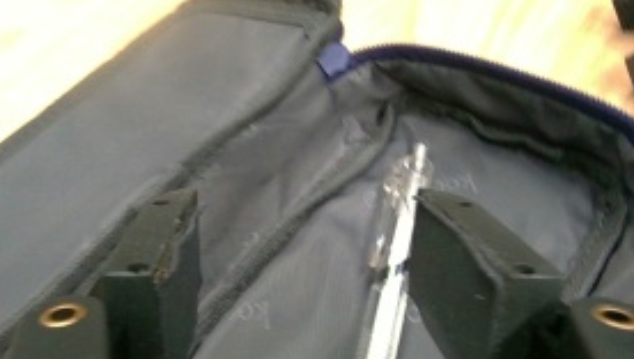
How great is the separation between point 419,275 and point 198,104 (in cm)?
11.2

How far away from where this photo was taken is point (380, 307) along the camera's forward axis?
0.167 metres

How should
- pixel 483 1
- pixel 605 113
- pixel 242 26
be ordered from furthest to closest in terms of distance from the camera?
1. pixel 483 1
2. pixel 242 26
3. pixel 605 113

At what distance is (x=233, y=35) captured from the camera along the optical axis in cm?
20.7

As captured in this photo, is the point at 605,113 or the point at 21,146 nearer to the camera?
the point at 605,113

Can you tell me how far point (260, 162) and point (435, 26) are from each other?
13.5 centimetres

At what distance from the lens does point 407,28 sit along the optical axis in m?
0.263

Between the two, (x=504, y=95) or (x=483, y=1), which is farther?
(x=483, y=1)

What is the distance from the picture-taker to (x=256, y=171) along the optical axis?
0.593 ft

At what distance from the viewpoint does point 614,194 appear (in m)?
0.178

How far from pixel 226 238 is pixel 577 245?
116 millimetres

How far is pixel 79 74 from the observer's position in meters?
0.233

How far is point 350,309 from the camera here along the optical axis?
16.8 centimetres

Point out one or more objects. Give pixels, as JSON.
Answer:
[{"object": "clear pen", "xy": [380, 327]}]

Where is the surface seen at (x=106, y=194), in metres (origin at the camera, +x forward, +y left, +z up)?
(0.163, 0.072, -0.005)

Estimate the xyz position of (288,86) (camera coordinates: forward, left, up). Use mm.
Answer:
(184, 11, 34)

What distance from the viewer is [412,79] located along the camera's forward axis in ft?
0.671
